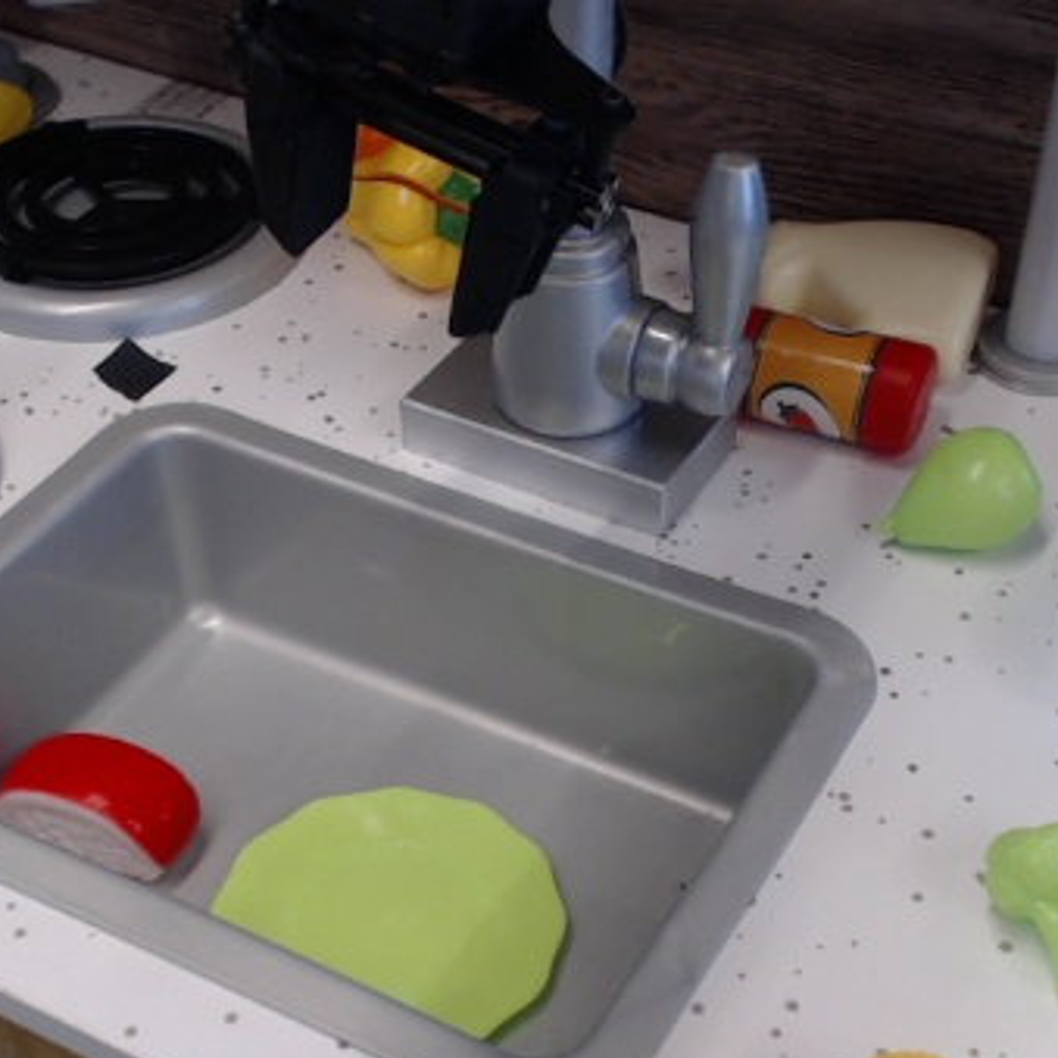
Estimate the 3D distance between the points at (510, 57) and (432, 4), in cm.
2.3
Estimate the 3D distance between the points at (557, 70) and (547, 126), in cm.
1.2
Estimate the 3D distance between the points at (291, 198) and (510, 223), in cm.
6.3
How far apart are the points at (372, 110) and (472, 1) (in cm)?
4.6
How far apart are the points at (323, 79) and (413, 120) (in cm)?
2.5
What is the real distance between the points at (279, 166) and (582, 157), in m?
0.07
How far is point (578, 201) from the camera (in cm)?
43.1
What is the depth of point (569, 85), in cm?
42.1
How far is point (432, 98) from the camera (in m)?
0.44
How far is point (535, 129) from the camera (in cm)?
42.7
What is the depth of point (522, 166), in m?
0.42
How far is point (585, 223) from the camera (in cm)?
43.5
